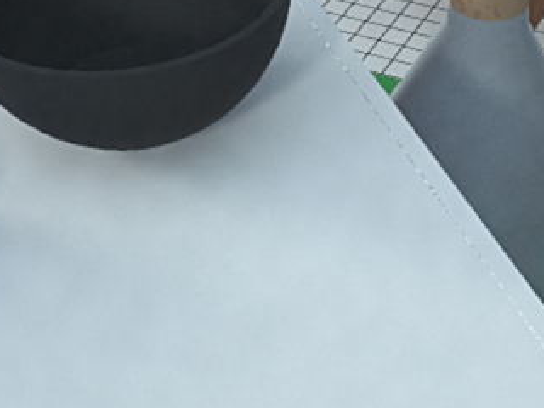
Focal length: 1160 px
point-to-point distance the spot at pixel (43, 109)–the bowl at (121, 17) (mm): 83
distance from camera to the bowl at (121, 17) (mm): 393
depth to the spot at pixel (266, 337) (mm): 295
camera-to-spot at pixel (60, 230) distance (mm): 330
